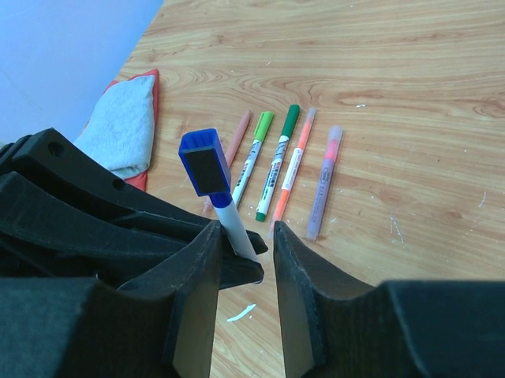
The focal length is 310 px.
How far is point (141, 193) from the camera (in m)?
0.15
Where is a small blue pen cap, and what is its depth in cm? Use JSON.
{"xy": [200, 150], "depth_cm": 10.6}
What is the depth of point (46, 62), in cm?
62.5
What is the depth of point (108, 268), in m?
0.14
